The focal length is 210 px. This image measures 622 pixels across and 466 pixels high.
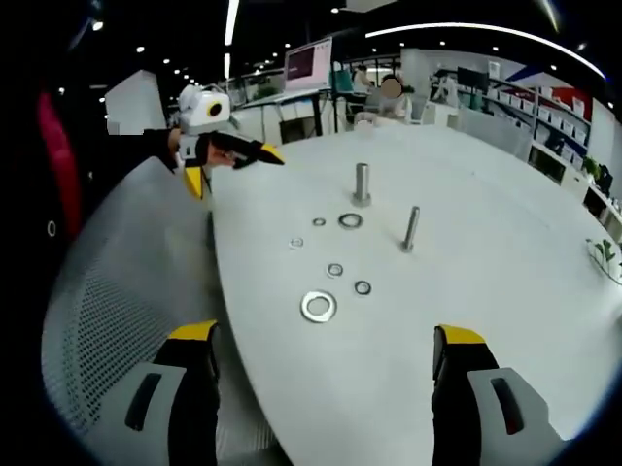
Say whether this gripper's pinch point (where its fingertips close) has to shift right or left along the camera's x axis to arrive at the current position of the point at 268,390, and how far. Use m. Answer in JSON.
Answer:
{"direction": "left", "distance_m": 0.046}

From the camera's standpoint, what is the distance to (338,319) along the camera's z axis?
0.598 ft

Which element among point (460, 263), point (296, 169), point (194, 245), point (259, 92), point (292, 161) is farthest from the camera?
point (259, 92)

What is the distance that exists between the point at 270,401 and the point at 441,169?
54.3cm

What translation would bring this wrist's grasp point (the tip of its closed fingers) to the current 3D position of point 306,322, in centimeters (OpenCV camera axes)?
(-1.5, 1.9, 5.7)

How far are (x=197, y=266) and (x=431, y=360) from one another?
0.295m

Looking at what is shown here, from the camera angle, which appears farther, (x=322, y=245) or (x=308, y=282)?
(x=322, y=245)

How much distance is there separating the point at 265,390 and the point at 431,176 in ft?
1.551

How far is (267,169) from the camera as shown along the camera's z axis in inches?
18.78

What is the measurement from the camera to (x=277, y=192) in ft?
1.238

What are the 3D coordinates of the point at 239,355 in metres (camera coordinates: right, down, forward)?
(-0.076, 0.115, 0.166)

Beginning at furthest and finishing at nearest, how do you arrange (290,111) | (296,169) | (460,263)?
(290,111)
(296,169)
(460,263)

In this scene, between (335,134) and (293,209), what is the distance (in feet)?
1.652

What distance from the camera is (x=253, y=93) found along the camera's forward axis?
10.055 feet

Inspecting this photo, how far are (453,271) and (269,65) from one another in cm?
431.1

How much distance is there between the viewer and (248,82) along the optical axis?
2912mm

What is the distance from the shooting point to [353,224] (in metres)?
0.285

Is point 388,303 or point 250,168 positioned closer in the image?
point 388,303

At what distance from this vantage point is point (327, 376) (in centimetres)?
14.3

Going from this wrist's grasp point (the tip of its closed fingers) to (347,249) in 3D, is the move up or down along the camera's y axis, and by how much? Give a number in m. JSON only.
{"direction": "up", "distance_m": 0.048}

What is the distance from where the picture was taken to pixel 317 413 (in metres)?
0.118

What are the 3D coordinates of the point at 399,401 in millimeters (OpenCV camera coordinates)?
(65, 131, 116)

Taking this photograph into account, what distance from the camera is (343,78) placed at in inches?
57.88

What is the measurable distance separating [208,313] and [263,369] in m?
0.104

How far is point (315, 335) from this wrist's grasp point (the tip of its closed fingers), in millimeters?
55

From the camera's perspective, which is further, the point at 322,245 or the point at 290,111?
the point at 290,111

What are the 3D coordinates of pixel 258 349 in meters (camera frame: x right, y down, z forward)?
(-0.056, 0.103, 0.164)
